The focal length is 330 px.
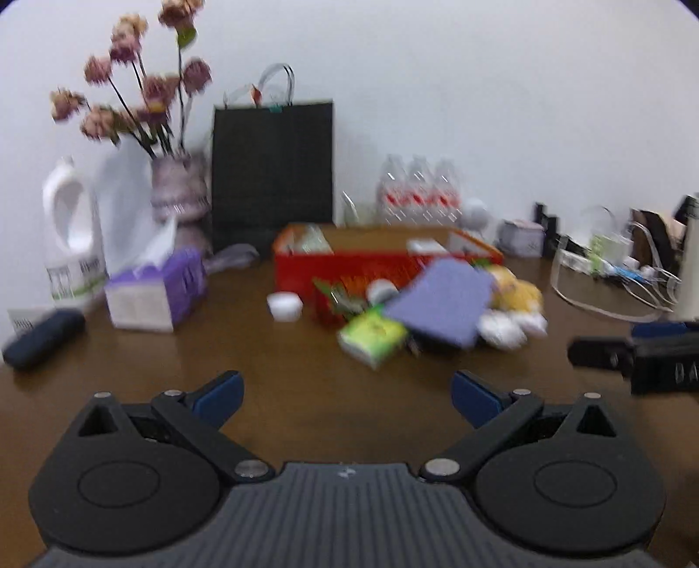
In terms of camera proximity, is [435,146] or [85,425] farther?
[435,146]

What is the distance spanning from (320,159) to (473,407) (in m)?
0.570

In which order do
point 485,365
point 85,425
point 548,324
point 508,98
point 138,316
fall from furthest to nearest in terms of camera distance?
point 508,98 > point 548,324 > point 138,316 > point 485,365 > point 85,425

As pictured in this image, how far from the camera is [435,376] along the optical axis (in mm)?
279

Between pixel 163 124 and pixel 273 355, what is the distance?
1.626ft

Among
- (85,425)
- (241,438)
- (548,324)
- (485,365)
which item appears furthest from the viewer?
(548,324)

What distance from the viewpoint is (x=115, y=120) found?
1.452 ft

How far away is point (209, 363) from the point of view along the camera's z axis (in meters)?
0.291

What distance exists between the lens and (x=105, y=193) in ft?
2.131

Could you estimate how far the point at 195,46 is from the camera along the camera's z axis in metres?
0.550

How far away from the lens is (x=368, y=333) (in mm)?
310

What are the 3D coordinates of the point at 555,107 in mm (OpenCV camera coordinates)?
(586, -523, 678)

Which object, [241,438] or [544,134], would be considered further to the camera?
[544,134]

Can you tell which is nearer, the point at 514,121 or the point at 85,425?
the point at 85,425

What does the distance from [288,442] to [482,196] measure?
75.0 cm

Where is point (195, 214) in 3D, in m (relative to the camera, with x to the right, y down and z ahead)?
(-0.309, -0.158, 0.597)

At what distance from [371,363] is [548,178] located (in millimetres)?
802

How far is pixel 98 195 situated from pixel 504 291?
929mm

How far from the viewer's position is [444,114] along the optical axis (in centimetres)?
67.3

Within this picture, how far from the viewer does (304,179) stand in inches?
23.52

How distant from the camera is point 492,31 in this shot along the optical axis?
595 millimetres

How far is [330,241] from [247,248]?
0.163 metres

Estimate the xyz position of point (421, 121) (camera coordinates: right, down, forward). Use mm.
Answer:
(171, -400, 676)
